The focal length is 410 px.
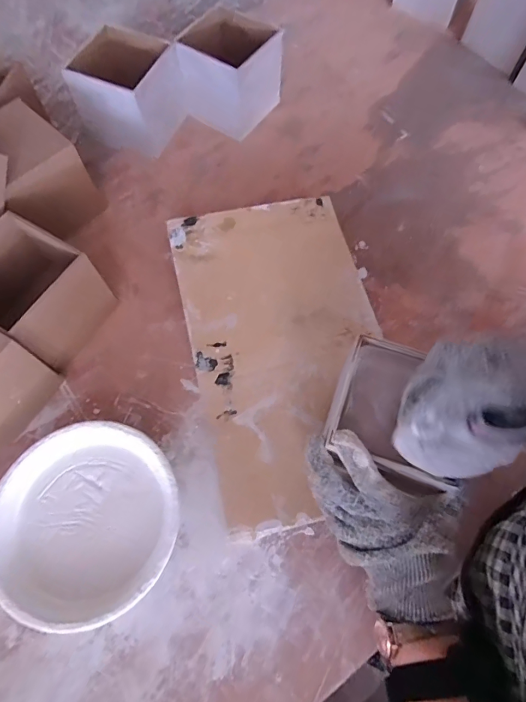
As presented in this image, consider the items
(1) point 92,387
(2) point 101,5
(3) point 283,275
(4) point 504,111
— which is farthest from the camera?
(2) point 101,5

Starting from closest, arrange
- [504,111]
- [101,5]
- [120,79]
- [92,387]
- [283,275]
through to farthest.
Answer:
[92,387]
[283,275]
[120,79]
[504,111]
[101,5]

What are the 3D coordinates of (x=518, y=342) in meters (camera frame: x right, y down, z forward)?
(0.305, -0.010, 0.491)

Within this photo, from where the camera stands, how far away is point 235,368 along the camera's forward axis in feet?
1.601

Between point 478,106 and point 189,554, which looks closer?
point 189,554

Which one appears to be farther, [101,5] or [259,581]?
[101,5]

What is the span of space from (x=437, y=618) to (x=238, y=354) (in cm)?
31.4

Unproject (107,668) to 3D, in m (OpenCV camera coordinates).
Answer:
(-0.143, 0.292, 0.377)

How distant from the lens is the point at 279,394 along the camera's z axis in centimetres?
47.2

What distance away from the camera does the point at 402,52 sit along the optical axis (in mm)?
697

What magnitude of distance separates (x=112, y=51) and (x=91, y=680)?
756 mm

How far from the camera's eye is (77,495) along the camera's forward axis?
1.324ft

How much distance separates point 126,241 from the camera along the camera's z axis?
561 mm

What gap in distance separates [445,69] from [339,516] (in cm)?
74.2

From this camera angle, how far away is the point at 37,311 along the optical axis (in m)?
0.413

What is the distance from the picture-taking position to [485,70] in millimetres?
712

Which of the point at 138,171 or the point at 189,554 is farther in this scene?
the point at 138,171

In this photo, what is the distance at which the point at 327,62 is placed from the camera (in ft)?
2.357

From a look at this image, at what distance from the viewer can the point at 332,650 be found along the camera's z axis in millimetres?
377

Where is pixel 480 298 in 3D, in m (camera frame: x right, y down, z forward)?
(0.283, -0.069, 0.535)

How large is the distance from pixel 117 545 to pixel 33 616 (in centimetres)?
8.0

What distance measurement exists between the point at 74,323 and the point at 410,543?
39.7cm

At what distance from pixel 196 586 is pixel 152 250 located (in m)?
0.408
